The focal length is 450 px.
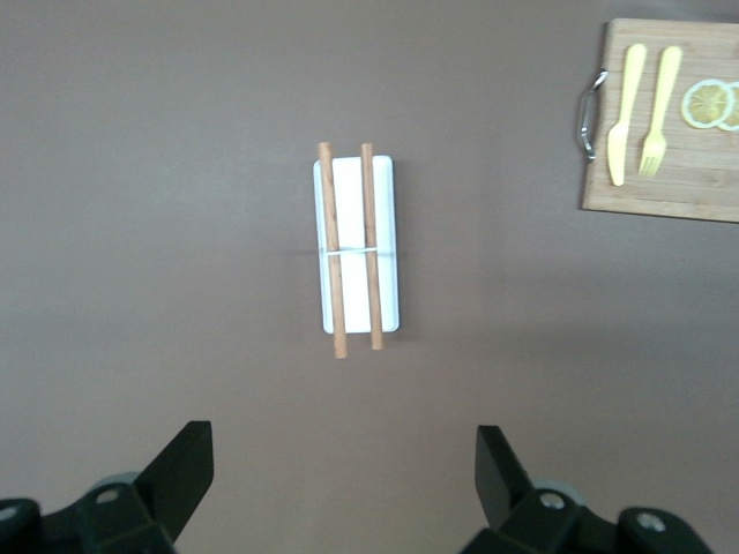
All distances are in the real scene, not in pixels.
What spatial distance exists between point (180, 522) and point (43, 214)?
69.0 cm

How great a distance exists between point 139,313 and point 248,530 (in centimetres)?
37.1

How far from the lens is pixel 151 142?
24.58 inches

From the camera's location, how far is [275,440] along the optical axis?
665 mm

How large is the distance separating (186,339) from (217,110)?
33.0cm

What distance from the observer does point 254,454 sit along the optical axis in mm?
669

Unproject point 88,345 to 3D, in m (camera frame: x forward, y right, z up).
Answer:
(0.664, -0.426, -0.095)

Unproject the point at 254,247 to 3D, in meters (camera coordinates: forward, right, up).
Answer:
(0.634, -0.168, 0.049)

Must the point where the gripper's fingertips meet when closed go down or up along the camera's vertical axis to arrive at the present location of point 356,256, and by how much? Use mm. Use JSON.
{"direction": "up", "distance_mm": 94}

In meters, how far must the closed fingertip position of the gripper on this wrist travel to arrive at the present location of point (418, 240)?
0.48

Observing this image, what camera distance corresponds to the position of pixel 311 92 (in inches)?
23.84

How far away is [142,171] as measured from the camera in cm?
63.0

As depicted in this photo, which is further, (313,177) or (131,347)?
(131,347)

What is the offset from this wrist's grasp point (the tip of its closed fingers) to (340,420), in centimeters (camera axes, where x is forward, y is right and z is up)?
(49.2, -3.8, -14.2)

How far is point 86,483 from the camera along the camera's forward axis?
2.261ft

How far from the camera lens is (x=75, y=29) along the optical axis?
61.2 cm

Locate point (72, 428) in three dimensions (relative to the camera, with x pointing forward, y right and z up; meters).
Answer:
(0.680, -0.462, -0.226)

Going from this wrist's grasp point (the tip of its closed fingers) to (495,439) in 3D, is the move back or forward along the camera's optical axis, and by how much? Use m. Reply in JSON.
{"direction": "back", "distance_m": 0.027}

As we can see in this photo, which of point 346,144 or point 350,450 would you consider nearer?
point 346,144

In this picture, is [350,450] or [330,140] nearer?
[330,140]

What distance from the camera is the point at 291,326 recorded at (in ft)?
2.11

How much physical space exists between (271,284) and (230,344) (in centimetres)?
10.9

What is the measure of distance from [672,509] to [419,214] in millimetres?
562

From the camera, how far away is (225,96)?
2.007 ft

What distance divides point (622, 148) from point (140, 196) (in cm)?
66.2
